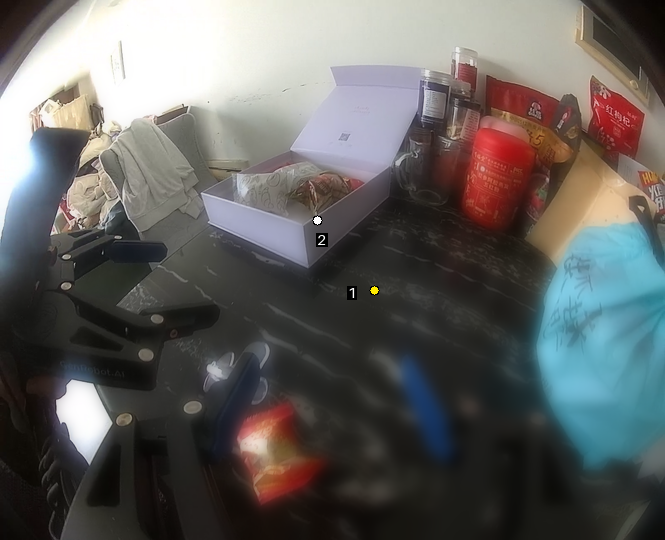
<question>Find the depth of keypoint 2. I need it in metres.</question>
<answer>0.275 m</answer>
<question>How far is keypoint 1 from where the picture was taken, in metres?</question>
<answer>0.272 m</answer>
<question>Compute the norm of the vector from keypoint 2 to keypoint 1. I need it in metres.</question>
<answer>0.099 m</answer>
